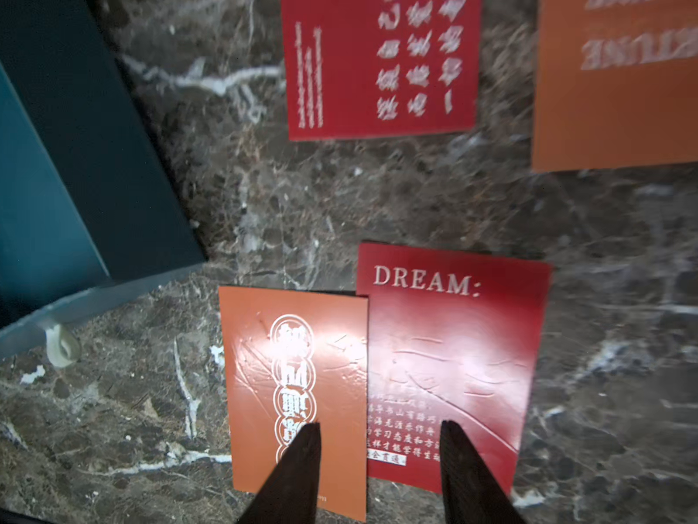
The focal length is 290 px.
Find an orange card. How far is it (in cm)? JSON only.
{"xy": [294, 335], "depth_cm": 18.4}
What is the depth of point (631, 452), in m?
0.155
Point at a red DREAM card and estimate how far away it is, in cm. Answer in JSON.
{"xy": [456, 306], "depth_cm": 16.1}
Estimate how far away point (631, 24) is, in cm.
12.5
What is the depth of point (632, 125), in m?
0.130
